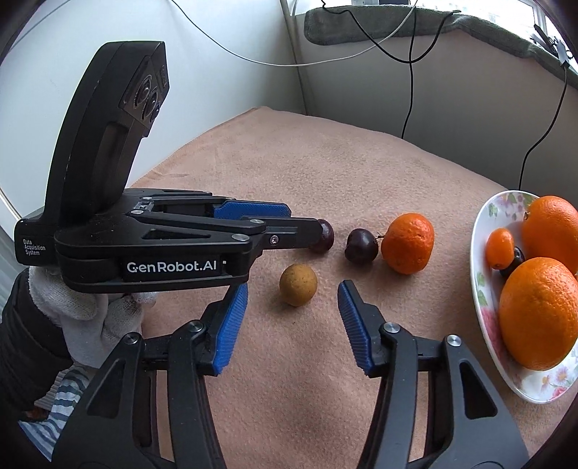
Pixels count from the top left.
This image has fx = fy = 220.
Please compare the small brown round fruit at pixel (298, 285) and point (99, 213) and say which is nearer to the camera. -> point (99, 213)
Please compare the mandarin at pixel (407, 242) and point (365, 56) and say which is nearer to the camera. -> the mandarin at pixel (407, 242)
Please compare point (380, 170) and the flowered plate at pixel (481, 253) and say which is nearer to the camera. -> the flowered plate at pixel (481, 253)
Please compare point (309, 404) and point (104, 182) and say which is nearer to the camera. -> point (104, 182)
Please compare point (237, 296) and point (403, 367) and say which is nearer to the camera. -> point (403, 367)
